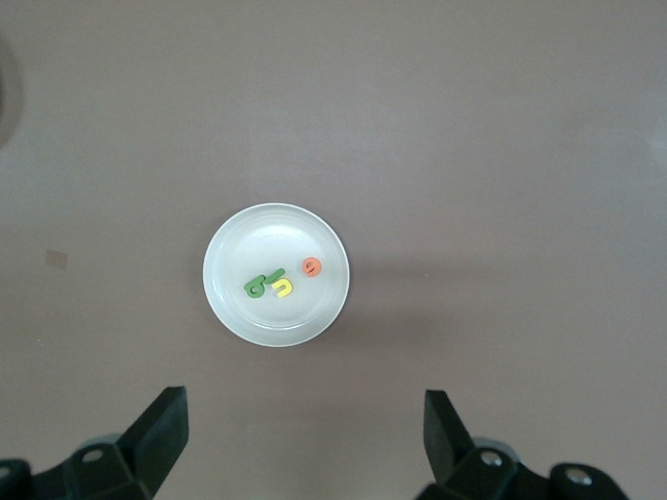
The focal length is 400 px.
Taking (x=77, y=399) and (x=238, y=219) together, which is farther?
(x=77, y=399)

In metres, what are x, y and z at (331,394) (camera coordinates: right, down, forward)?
(-0.006, 0.210, 0.593)

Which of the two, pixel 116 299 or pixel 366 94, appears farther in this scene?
pixel 116 299

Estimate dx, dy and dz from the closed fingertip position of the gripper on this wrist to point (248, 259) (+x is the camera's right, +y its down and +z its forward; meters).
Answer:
(-0.111, -0.048, 0.400)

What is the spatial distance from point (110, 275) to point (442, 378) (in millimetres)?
501

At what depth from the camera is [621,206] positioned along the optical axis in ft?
1.817

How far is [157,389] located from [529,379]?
0.549 metres

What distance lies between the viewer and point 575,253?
0.563 metres

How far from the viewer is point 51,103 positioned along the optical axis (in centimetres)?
54.3

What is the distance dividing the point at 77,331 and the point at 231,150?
13.81 inches

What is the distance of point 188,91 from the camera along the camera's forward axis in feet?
1.770

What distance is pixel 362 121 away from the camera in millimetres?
543

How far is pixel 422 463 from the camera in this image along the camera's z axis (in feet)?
1.968

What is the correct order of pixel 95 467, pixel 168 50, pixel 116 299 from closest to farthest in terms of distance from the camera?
pixel 95 467 < pixel 168 50 < pixel 116 299

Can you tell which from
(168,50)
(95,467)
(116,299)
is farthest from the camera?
(116,299)

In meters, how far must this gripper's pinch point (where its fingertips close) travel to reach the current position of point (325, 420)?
0.474

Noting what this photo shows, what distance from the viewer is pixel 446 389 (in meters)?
0.589

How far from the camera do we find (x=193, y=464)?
611 millimetres

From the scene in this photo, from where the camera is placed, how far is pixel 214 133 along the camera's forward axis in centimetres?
54.7

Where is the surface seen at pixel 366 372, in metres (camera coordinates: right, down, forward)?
(0.044, 0.176, 0.588)

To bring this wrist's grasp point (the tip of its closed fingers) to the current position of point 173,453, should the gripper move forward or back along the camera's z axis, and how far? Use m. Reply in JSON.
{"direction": "back", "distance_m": 0.027}

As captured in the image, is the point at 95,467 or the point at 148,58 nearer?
the point at 95,467

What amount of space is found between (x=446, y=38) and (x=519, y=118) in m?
0.144

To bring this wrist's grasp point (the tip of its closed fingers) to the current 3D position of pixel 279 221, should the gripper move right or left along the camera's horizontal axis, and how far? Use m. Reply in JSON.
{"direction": "left", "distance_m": 0.067}

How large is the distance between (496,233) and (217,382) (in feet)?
1.497

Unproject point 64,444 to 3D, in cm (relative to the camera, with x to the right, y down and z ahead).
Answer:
(-41.5, 29.4, 61.0)

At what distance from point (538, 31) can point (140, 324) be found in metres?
0.681
